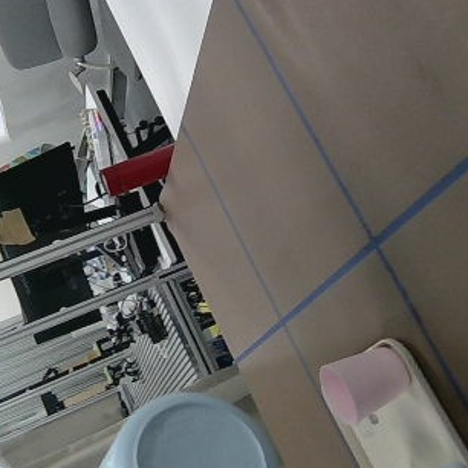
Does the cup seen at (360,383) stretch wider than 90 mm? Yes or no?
No
